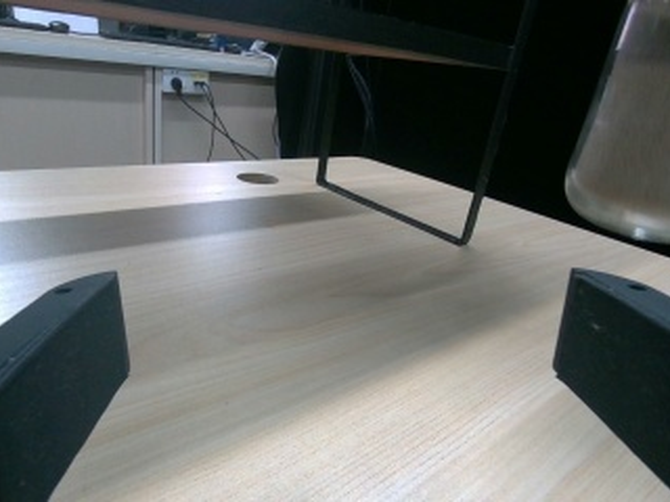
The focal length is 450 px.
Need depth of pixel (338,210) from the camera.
54.5 centimetres.

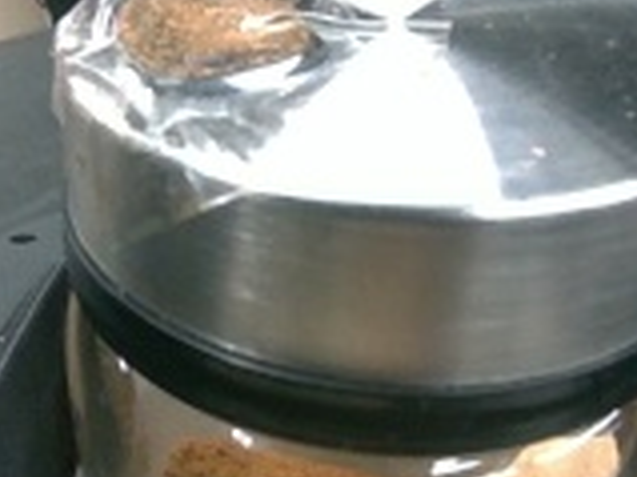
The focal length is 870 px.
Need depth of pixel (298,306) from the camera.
6.2 centimetres.

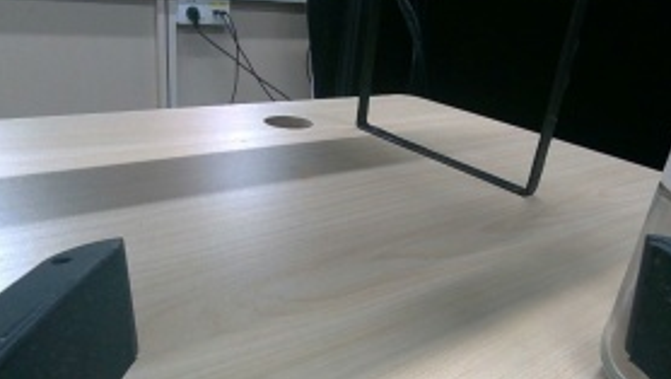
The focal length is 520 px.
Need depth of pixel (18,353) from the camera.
6.0 centimetres.

